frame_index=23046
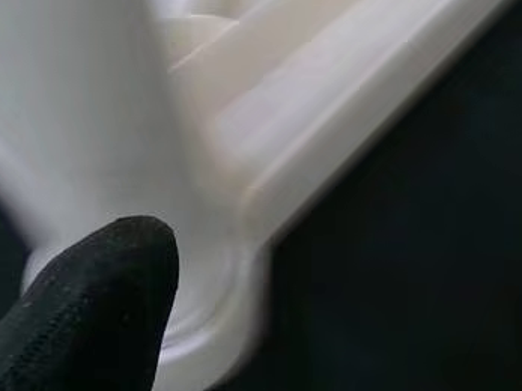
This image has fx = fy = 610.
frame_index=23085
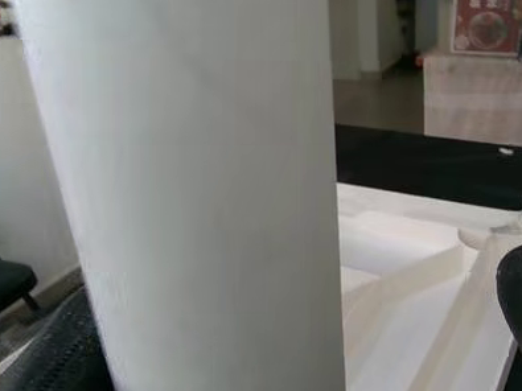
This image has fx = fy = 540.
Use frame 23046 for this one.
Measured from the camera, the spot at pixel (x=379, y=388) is 16.9 centimeters away.
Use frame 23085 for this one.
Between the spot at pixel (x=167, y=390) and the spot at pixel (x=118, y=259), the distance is 1.7 centimeters.
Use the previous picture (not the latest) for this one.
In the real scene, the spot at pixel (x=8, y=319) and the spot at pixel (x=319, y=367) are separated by 11.5 centimeters, point to point.
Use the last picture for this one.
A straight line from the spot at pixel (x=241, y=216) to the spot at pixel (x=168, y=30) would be 2.1 centimeters long.
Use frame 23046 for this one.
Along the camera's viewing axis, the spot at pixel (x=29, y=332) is 6.8 centimeters out.
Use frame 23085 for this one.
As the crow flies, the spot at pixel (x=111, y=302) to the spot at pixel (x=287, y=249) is 2.1 centimeters.
